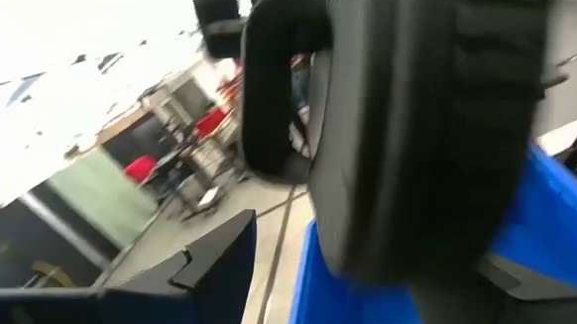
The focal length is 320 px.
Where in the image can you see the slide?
(423, 125)

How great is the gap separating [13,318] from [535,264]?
0.66 m

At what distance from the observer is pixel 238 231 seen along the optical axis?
0.09 metres

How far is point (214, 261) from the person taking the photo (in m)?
0.07

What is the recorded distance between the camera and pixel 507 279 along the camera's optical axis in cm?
5.9

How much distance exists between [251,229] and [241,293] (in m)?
0.02

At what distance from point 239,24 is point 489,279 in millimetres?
320

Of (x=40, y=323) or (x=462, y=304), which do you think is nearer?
(x=40, y=323)

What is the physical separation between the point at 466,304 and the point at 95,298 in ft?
0.22

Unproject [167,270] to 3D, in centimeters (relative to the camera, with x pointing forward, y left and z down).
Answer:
(6.4, 2.4, 2.2)

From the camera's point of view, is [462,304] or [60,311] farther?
[462,304]

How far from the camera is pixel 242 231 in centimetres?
8.7

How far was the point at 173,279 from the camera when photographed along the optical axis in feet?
0.20

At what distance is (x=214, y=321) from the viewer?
0.07m

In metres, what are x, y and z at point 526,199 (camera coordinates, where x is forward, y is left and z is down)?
(0.536, -0.411, 0.065)

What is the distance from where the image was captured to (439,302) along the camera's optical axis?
2.99 inches

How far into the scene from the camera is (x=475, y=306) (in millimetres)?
63

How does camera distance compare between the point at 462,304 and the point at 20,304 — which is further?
the point at 462,304
